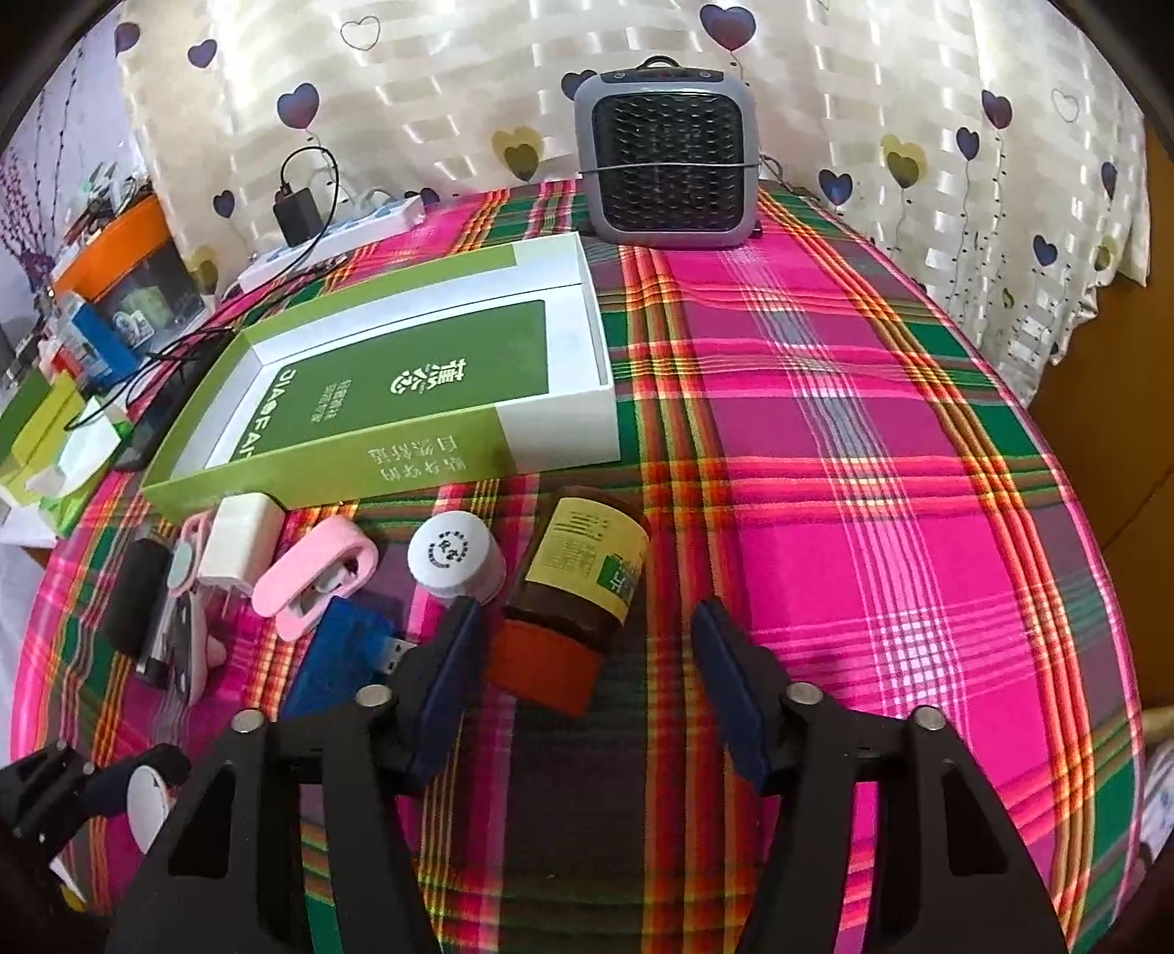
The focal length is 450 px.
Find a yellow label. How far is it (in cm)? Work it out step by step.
Location: (593, 548)
Endpoints: (544, 533), (639, 575)
Span in pixels = sqrt((639 - 544)**2 + (575 - 533)**2) = 104 px
True span ~ 2.6 cm
Distance from the camera = focal length * true span / span in pixels = 450 * 2.6 / 104 = 11.2 cm
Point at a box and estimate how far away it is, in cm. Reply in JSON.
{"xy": [467, 365], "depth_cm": 21.2}
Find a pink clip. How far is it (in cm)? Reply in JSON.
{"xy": [332, 561], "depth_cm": 12.9}
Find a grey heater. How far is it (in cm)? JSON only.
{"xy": [666, 137], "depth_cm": 21.0}
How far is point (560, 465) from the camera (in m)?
0.163
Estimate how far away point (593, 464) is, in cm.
16.4
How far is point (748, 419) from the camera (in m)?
0.170
